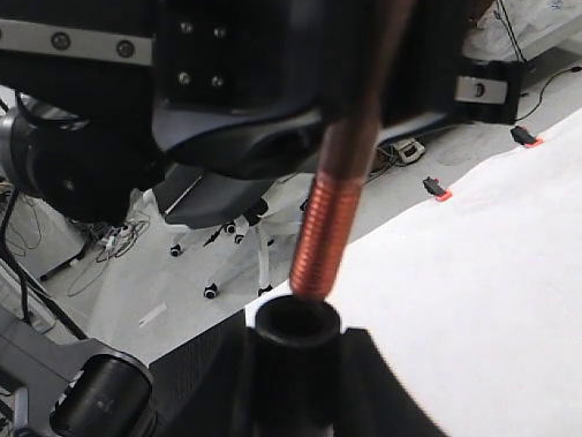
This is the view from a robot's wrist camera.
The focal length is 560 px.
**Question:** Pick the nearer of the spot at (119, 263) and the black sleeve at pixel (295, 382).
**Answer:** the black sleeve at pixel (295, 382)

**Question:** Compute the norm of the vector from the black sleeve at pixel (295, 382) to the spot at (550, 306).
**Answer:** 46.6 centimetres

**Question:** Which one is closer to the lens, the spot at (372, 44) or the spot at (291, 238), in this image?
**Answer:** the spot at (372, 44)

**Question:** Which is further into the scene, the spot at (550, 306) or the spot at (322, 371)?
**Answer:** the spot at (550, 306)

